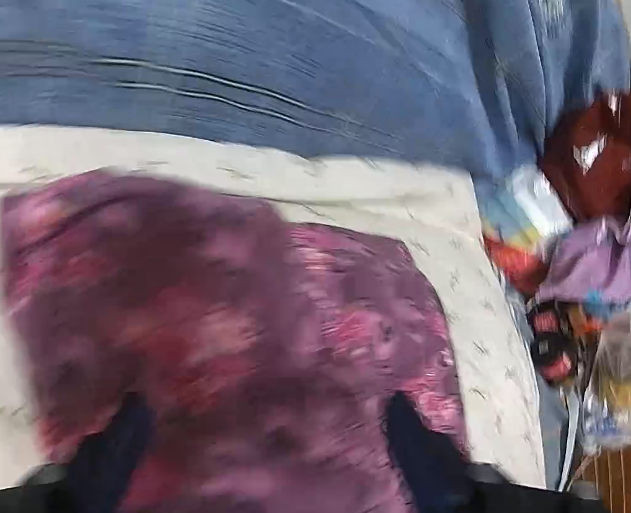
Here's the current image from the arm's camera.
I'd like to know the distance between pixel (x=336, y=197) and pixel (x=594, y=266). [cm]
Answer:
38.4
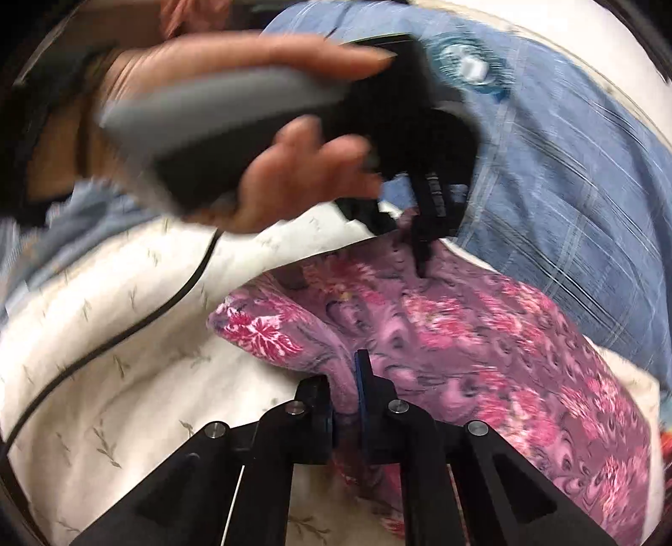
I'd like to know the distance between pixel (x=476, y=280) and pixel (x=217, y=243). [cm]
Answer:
24.0
